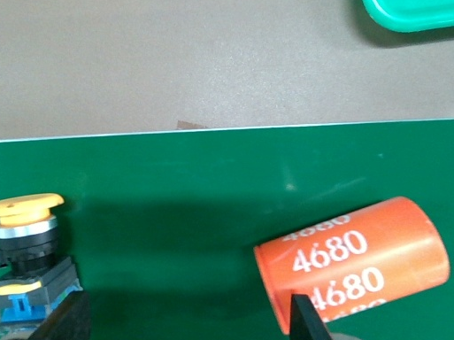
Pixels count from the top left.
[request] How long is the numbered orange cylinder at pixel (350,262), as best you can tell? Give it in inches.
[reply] Around 3.4in.
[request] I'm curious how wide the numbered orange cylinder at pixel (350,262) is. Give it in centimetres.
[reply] Around 4.6cm.
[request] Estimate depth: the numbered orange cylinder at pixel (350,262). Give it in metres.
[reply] Around 0.162m.
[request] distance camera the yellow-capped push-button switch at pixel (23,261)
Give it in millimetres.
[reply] Around 173mm.
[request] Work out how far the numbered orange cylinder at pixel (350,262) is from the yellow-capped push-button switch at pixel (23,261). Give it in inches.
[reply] Around 6.4in.
